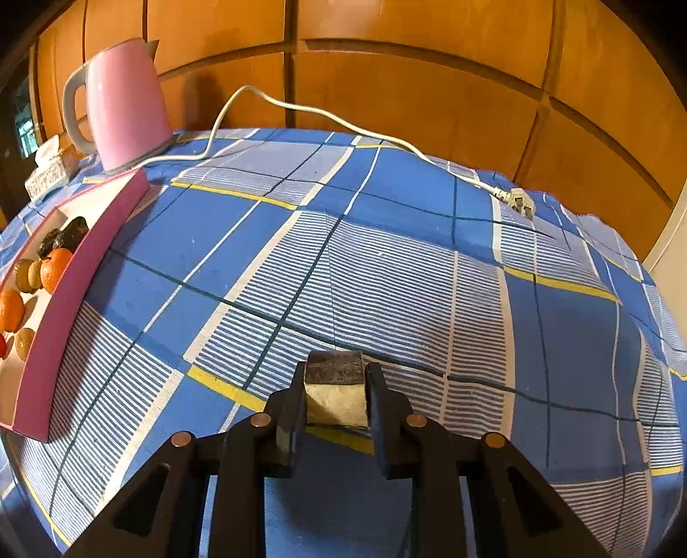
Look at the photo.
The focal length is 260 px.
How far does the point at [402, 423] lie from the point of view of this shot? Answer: That's 73 mm.
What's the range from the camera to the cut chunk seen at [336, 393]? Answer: It's 95 mm away.
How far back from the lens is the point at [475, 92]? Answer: 245 mm.
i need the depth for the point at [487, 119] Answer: It's about 269 mm away.
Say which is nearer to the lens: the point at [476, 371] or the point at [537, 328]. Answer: It's the point at [476, 371].
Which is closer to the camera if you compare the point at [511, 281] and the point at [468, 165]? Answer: Pretty sure it's the point at [511, 281].
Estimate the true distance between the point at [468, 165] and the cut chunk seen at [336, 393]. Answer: Close to 398 mm.
